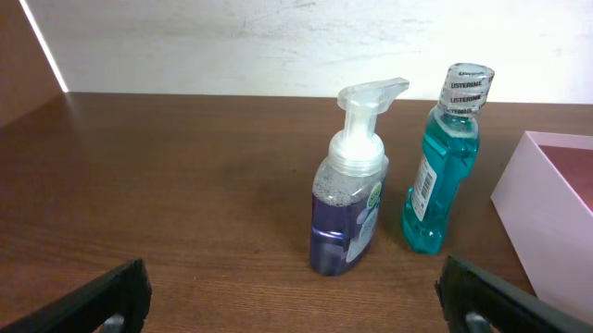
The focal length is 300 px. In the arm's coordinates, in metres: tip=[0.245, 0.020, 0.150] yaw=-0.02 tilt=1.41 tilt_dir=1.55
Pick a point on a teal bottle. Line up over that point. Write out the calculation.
Teal bottle: at (451, 134)
Spot straight below the gripper: below the picture
Error right in the picture ≈ 0.119 m
Error up in the picture ≈ 0.146 m
Picture right, in the arm's axes = (cos(yaw), sin(yaw)) = (cos(-0.02), sin(-0.02)) = (1.000, -0.020)
Picture up, in the arm's axes = (-sin(yaw), cos(yaw)) = (0.020, 1.000)
Move = error right × picture right + error up × picture up = 0.119 × (1.000, -0.020) + 0.146 × (0.020, 1.000) = (0.122, 0.144) m
New position = tip + move = (0.245, 0.020) + (0.122, 0.144) = (0.367, 0.164) m
Distance to move = √(0.122² + 0.144²) = 0.189 m
Lined up before moving (within 0.02 m)? 0.189 ≥ 0.02, so no
